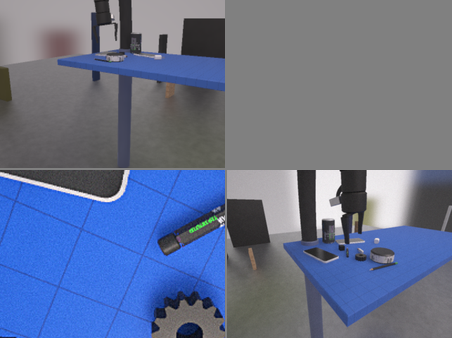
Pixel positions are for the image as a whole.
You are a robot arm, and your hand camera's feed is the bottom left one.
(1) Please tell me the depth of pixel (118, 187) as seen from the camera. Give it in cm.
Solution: approx. 17.8 cm
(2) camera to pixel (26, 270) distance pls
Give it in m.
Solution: approx. 0.200 m
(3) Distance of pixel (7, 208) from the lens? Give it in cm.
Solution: approx. 19.4 cm
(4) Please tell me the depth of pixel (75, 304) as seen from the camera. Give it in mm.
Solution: approx. 202 mm
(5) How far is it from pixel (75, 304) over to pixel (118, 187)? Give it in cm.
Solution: approx. 7.1 cm
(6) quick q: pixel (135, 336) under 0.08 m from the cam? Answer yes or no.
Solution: no
